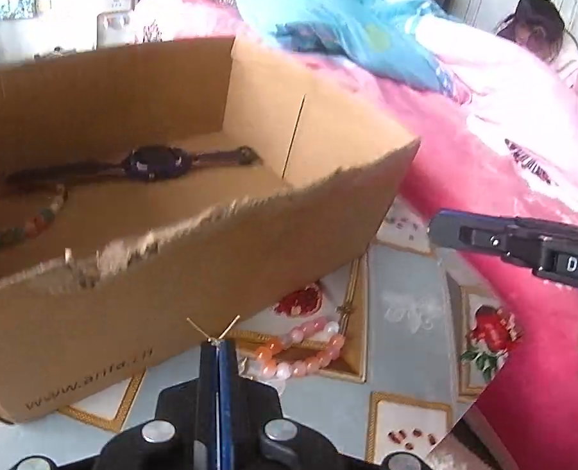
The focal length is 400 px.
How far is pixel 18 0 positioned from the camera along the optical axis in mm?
1369

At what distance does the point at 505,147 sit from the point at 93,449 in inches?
26.33

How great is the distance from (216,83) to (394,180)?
0.214 metres

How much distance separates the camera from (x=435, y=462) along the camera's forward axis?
0.707ft

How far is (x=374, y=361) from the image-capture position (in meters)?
0.258

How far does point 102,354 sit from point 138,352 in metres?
0.024

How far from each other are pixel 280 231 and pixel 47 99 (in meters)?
0.225

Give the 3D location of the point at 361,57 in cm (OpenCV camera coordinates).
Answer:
(12.7, -28.5, 59.1)

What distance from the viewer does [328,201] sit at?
0.713ft

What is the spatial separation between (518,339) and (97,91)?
1.414 ft

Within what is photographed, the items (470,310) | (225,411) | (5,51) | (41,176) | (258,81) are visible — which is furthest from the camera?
(5,51)

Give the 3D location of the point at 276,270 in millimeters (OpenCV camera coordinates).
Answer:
(-7, 21, 232)

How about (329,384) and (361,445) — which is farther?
(329,384)

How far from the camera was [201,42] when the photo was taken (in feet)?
1.097

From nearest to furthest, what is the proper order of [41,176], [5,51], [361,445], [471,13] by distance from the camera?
[361,445]
[41,176]
[5,51]
[471,13]

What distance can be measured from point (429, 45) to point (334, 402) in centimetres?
65.8

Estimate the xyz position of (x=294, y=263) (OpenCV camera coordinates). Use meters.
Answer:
(0.004, 0.017, 0.243)

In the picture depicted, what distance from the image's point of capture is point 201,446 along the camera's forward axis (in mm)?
72

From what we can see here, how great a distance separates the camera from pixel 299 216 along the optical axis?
0.674 feet

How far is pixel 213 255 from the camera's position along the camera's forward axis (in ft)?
0.569

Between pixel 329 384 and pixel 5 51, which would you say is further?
pixel 5 51

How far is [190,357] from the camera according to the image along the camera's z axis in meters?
0.223

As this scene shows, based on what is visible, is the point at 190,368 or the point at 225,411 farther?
the point at 190,368
